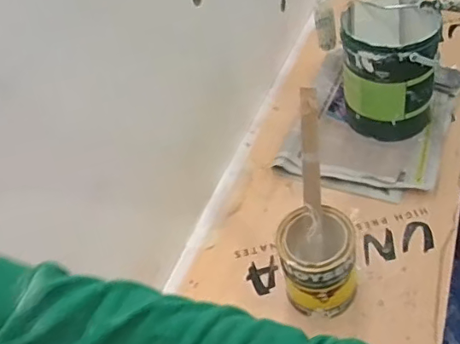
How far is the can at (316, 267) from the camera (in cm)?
73.7
